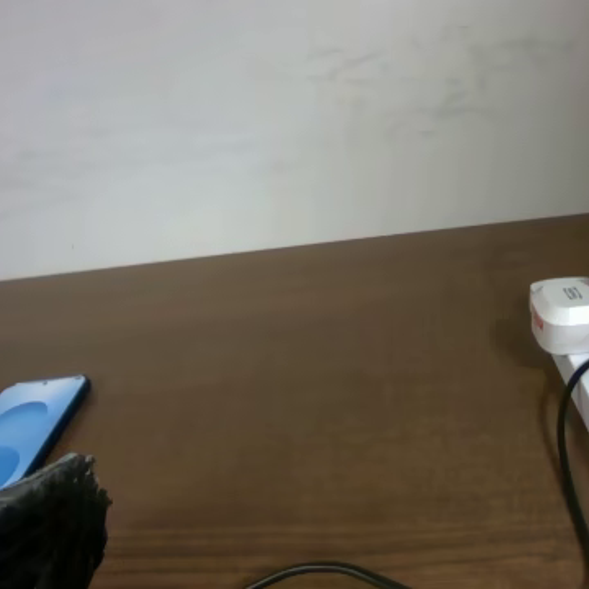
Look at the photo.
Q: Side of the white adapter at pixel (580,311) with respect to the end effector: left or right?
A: Right.
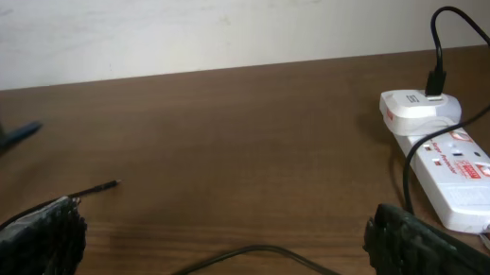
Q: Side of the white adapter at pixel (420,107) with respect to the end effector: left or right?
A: Right.
